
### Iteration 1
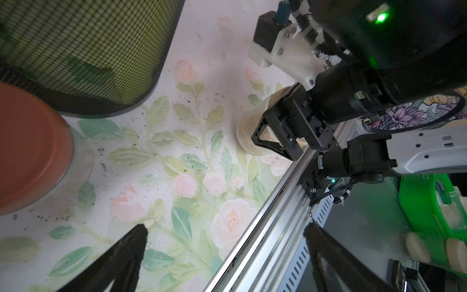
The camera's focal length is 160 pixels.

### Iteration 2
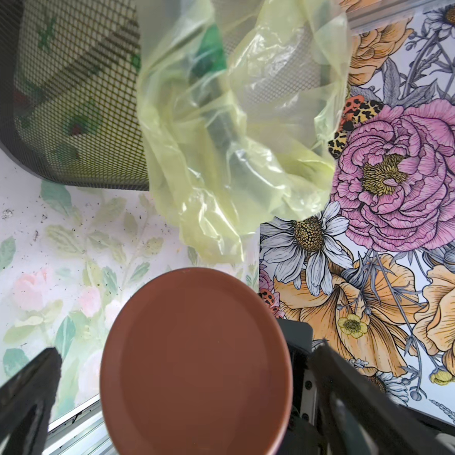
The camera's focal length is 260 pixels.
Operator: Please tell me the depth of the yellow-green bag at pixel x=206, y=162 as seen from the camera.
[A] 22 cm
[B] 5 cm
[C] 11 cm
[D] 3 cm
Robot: C
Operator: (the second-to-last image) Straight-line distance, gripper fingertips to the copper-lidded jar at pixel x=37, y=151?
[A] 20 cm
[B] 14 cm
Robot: B
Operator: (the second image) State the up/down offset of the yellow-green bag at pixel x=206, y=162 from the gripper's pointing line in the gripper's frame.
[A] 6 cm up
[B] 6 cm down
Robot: A
